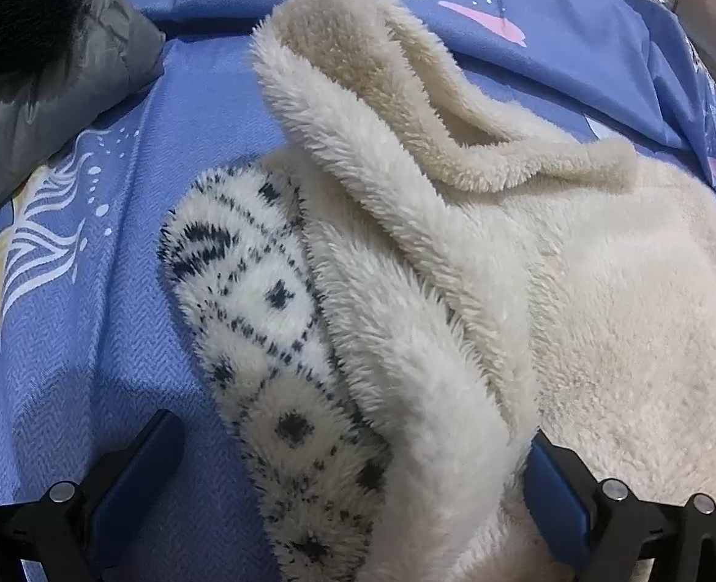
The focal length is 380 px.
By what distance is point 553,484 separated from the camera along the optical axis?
74 mm

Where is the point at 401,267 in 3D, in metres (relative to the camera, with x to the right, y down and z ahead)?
(0.010, -0.005, 0.086)

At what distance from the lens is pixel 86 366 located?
94mm

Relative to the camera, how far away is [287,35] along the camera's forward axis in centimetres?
8.8

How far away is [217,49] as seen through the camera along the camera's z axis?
20.3 centimetres

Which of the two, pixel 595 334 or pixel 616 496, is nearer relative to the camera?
pixel 616 496

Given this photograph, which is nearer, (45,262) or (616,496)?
(616,496)

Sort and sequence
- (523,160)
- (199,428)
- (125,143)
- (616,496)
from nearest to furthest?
(616,496)
(199,428)
(523,160)
(125,143)

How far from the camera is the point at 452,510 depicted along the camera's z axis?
0.219ft

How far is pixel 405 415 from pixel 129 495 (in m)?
0.067

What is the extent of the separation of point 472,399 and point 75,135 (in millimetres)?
211

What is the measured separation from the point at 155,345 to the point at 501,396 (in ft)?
0.332

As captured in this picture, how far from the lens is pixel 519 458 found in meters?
0.086

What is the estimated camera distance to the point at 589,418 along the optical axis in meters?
0.098

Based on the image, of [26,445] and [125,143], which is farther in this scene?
[125,143]

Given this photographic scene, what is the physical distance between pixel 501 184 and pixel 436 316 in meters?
0.060

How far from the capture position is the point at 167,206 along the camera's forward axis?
135 millimetres

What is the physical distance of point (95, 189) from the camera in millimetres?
128

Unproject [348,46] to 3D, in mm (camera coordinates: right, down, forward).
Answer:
(-2, -65, 86)

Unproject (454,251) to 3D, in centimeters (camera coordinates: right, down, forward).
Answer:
(2.2, -0.9, 8.4)

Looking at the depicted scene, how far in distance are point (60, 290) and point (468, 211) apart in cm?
14.4

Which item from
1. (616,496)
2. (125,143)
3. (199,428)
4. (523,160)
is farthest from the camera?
(125,143)
